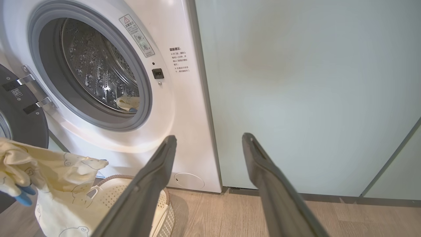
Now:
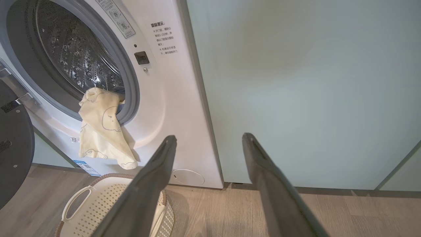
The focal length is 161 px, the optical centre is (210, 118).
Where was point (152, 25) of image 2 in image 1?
[170, 49]
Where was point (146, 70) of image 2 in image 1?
[160, 84]
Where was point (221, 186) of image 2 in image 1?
[219, 190]
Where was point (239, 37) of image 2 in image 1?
[241, 62]
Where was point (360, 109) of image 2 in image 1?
[341, 123]
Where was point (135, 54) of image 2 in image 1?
[152, 70]
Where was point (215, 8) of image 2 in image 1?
[223, 40]
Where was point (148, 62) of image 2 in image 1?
[162, 77]
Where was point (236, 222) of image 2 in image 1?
[233, 224]
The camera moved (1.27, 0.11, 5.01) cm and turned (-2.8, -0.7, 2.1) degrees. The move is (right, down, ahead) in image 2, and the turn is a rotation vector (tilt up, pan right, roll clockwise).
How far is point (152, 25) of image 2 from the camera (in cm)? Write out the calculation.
In image 1: (170, 49)
Lens distortion: small
Corrected for the turn = (170, 49) rotated by (2.8, 0.7, -2.1) degrees = (169, 41)
Disparity in x = 169 - 152 = 17 px
Pixels from centre = 169 - 210 = -41 px
Depth = (focal length * move right - pixels from centre * move ahead) / disparity = (161 * 1.27 - (-41) * 5.01) / 17 = (204.47 - (-205.41)) / 17 = 409.88 / 17 = 24.1 cm
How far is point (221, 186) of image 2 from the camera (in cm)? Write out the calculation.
In image 1: (219, 190)
Lens distortion: small
Corrected for the turn = (219, 190) rotated by (2.8, 0.7, -2.1) degrees = (223, 180)
Disparity in y = 180 - 186 = -6 px, too small to triangulate
Estimated depth ≈ 53.7 cm
